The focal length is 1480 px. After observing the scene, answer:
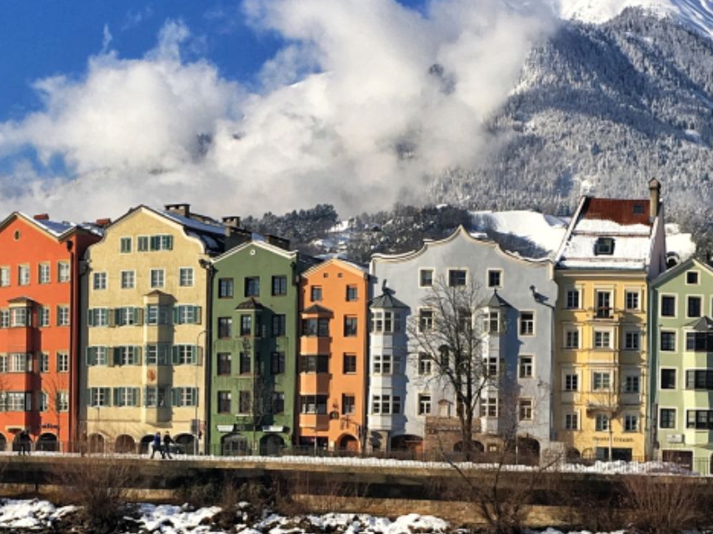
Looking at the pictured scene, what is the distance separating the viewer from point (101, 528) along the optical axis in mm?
68018

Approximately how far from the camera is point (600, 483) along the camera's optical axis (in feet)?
212

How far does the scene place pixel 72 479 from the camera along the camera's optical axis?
244 feet

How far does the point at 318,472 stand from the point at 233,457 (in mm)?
7287

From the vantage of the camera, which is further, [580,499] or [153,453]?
[153,453]

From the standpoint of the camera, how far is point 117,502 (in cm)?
6991

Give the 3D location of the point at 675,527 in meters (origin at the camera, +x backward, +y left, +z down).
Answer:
(-60.42, -13.15, 10.77)

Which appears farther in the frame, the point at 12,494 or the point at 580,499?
the point at 12,494

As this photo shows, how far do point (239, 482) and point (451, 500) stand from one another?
430 inches

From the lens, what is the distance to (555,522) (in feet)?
209

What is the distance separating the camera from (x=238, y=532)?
65937 millimetres

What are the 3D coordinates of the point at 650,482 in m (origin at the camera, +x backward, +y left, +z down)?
(-62.35, -12.50, 9.15)

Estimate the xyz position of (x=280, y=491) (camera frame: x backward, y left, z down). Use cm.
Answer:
(-6970, 360, 1068)

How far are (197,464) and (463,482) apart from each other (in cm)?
1455

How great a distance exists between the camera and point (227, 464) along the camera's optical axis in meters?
72.2

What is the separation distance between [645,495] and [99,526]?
25.0 meters

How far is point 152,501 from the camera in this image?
72077 mm

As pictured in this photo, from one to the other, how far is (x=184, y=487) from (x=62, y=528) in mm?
6215

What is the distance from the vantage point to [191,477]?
7240cm

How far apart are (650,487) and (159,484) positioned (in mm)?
24680
